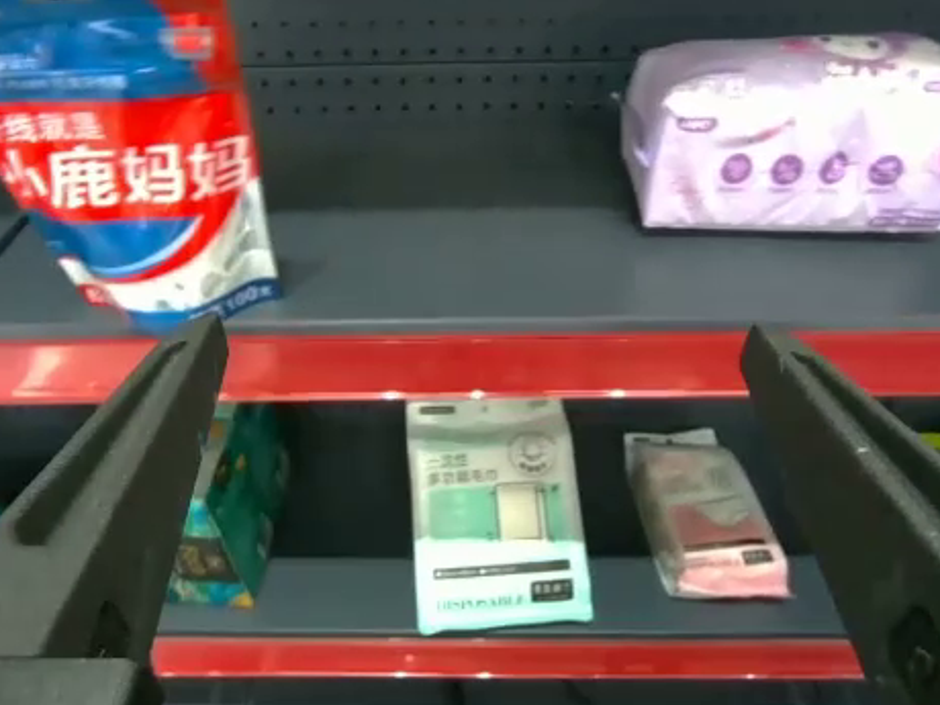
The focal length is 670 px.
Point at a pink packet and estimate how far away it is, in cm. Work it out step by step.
Pixel: (706, 518)
Edges: (647, 534), (756, 500)
Size in the image = sqrt((756 - 647)^2 + (534 - 500)^2) = 114 px
Actual size ≈ 12.8 cm
Depth = focal length * actual size / size in the image = 670 * 12.8 / 114 = 75.2 cm
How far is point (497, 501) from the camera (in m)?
0.723
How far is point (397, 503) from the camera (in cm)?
83.9
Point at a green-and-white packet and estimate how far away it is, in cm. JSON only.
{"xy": [495, 515], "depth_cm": 71.5}
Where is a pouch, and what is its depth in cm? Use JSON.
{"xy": [113, 168], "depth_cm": 35.1}
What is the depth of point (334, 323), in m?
0.408
